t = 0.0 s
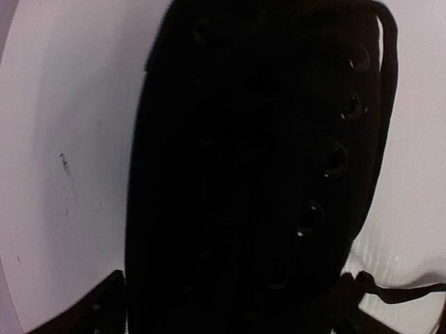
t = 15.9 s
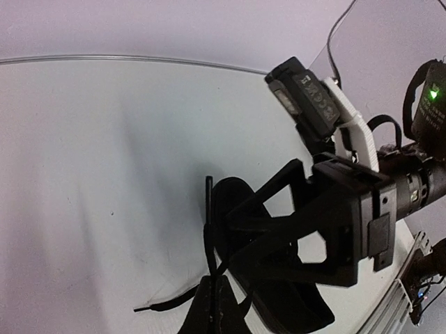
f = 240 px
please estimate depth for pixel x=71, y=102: 14.1 in
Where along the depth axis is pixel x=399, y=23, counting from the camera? 21.0 in
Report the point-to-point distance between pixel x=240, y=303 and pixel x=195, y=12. 24.4 in
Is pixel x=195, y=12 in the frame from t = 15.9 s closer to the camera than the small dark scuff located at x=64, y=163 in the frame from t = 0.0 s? No
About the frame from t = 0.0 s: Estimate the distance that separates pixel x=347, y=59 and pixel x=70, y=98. 5.8 in
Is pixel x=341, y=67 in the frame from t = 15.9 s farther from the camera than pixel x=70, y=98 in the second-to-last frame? Yes
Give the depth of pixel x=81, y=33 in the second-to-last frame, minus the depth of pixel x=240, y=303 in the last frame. -5.9 in
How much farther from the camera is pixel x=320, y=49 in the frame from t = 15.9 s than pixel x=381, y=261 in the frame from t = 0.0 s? 27.9 in
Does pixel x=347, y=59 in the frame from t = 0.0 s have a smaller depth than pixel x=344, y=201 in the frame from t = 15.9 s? Yes
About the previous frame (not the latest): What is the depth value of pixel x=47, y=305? 5.1 in
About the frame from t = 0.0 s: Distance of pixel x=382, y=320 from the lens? 4.0 in
